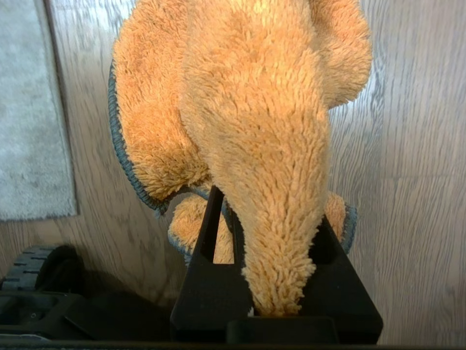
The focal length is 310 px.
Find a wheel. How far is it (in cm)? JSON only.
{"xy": [46, 269], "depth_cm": 48.1}
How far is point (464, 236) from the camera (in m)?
0.555
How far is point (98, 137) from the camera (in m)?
0.526
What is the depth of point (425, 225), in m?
0.551
